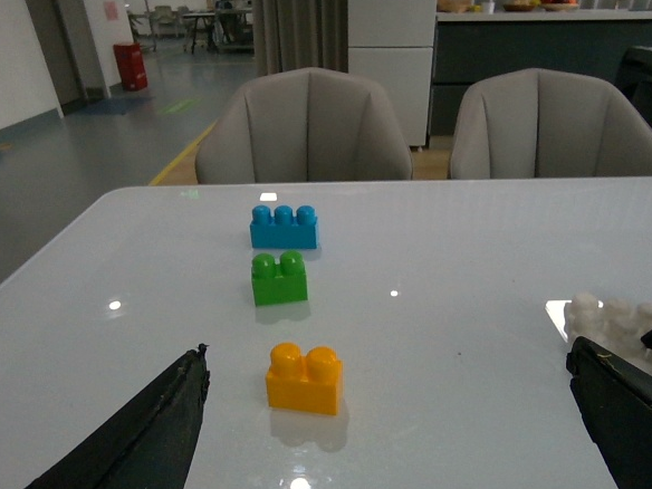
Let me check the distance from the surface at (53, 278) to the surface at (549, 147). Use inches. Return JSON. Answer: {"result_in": 40.7}
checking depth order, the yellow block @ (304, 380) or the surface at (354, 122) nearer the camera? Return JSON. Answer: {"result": "yellow block @ (304, 380)"}
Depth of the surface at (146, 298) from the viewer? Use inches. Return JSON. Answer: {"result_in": 22.4}
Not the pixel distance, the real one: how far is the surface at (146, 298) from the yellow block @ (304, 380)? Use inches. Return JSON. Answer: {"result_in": 11.2}
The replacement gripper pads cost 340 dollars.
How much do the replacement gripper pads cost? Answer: They cost 340 dollars.
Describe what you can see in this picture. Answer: Three toy building blocks sit in a rough line on a glossy white table, with two padded chairs behind it and a gripper's dark fingers at the edges of the view.
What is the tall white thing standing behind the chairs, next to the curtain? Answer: Probably a refrigerator
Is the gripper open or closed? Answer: Open
